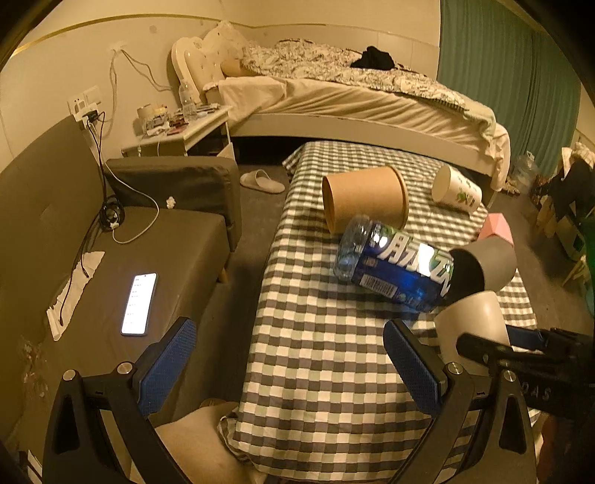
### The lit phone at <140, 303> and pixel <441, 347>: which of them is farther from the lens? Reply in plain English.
Between the lit phone at <140, 303> and pixel <441, 347>, the more distant from the lens is the lit phone at <140, 303>.

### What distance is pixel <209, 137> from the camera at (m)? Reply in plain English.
Along the camera's viewing axis, pixel <209, 137> is 1.104m out.

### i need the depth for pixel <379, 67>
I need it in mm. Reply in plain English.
Seen from the camera, pixel <379, 67> lies at a depth of 1159mm.

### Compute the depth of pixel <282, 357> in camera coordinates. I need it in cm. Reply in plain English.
Measured from the camera, pixel <282, 357> is 18.8cm away.

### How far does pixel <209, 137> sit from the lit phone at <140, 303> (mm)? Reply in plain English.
A straight line from the lit phone at <140, 303> to pixel <209, 137> would be 1025mm long.

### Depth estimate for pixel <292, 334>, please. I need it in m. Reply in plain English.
The estimated depth of pixel <292, 334> from the camera is 0.203m.

